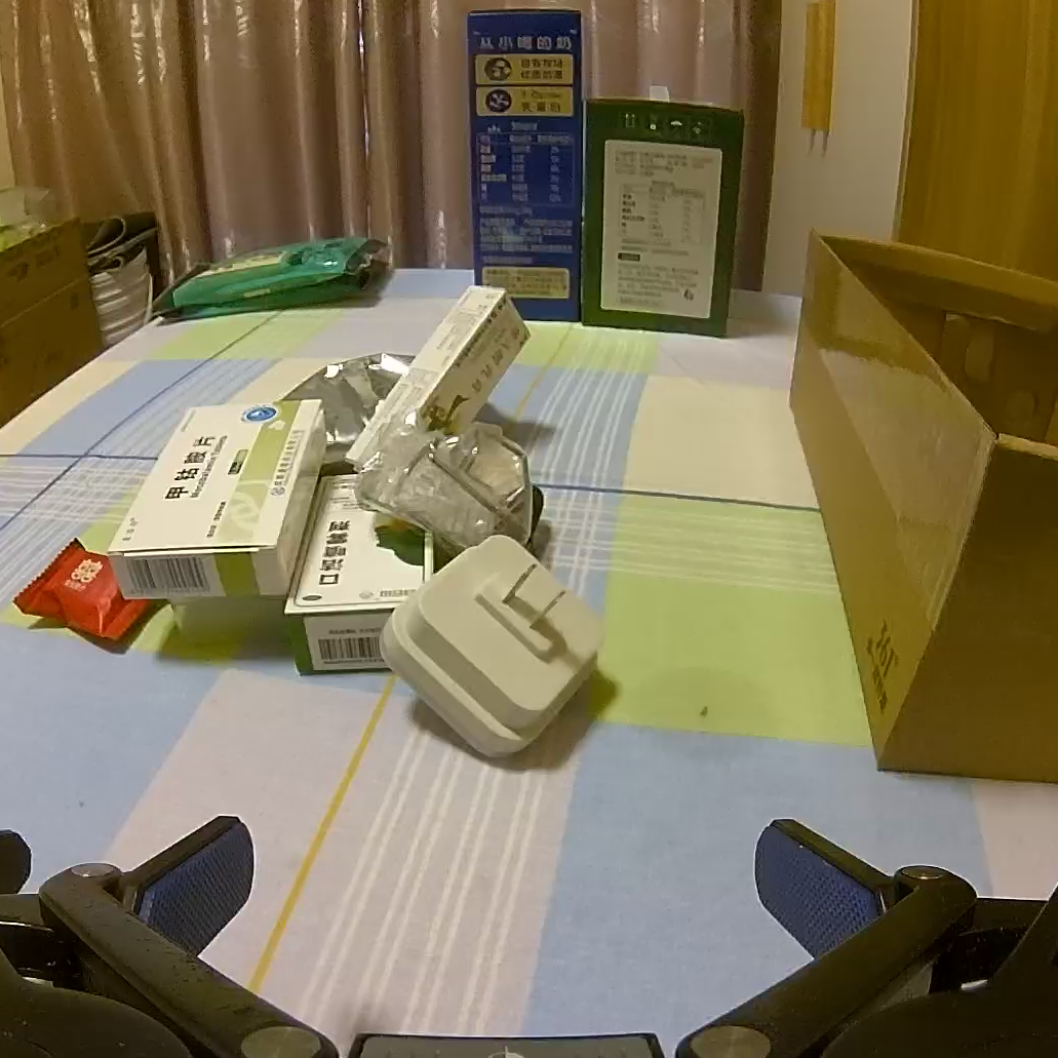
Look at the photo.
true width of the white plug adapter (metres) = 0.06
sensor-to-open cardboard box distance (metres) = 0.19
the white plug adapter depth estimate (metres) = 0.25
